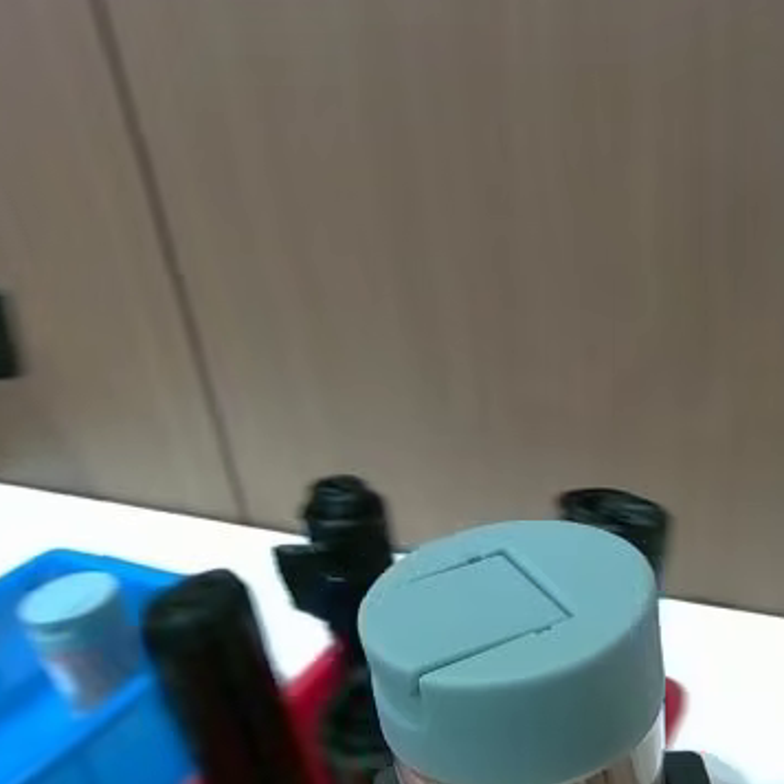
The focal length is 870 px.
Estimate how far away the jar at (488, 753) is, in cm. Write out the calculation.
Physical size: about 4.1 cm
Opposite edges: (395, 762), (662, 737)
Size in the image = sqrt((662 - 395)^2 + (762 - 737)^2) = 268 px
Distance = focal length * physical size / size in the image = 870 * 4.1 / 268 = 13.3 cm
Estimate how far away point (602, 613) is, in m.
0.125
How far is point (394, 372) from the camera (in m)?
0.579
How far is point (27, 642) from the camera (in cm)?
53.5
